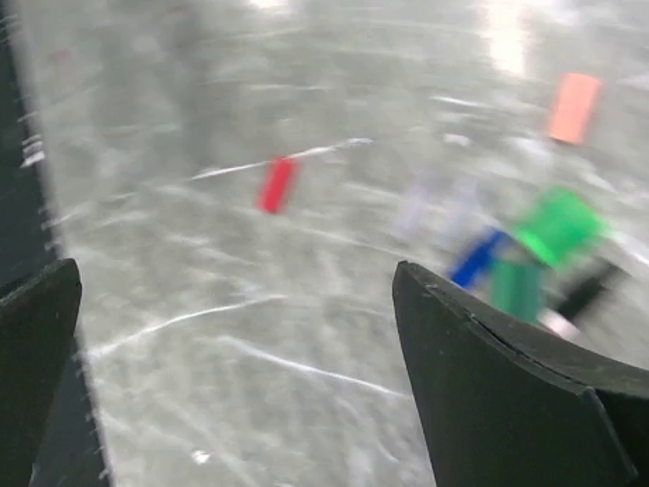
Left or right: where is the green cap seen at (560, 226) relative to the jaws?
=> right
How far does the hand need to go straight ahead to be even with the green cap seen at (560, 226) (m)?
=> 0.075
